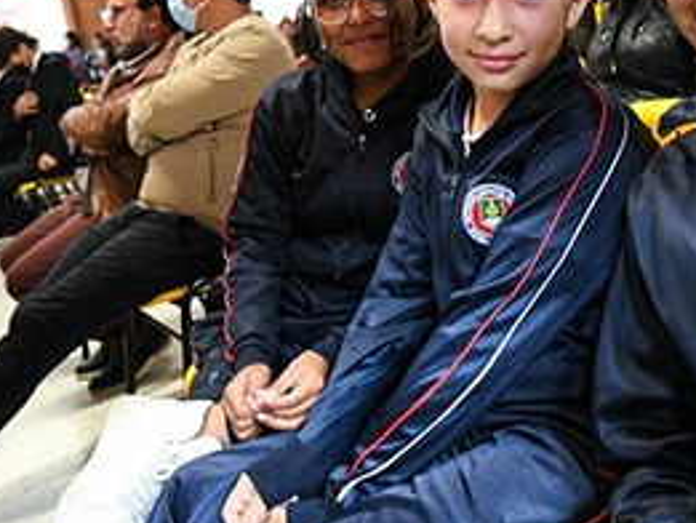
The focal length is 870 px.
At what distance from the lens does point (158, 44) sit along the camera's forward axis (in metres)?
3.15

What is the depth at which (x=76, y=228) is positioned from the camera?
3368 millimetres

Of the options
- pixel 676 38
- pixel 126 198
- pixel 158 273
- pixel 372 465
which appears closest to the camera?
pixel 372 465

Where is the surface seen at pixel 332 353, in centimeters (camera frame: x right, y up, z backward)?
(-2, -17, -164)

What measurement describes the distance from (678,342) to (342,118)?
103cm

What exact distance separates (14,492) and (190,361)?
0.68m

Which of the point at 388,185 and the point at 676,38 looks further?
the point at 676,38

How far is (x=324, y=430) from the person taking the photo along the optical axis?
1391mm

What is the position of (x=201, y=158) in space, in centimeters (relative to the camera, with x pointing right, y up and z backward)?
(-40, 30, -252)

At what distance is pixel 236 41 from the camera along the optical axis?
2547mm

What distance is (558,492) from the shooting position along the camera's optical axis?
111 centimetres

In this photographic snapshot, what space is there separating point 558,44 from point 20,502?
2246 millimetres

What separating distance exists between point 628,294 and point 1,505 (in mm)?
2381

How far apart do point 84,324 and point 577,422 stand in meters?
1.79

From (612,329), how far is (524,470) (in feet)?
0.82

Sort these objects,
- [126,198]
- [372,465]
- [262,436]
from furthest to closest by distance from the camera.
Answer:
[126,198] > [262,436] > [372,465]

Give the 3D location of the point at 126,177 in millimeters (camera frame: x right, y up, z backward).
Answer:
(-752, 300, -3127)

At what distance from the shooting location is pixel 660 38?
88.2 inches

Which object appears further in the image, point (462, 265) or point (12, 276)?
point (12, 276)

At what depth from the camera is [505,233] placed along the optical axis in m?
1.19

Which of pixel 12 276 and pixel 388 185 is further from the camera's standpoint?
pixel 12 276

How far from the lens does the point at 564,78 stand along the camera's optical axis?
1.28 metres

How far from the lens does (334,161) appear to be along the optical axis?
5.90ft
